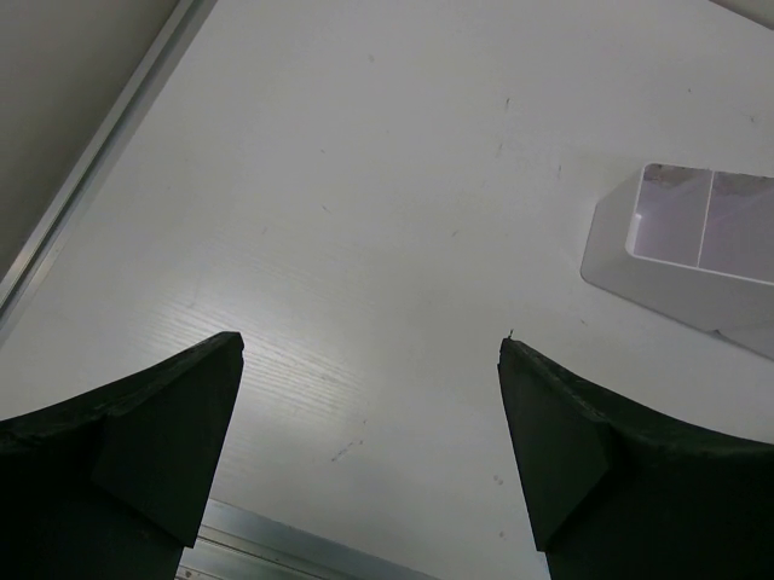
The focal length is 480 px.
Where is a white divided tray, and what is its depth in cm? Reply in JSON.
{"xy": [681, 244], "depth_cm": 38.3}
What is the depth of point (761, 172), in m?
0.512
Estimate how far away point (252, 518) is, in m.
0.347
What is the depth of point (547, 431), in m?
0.104
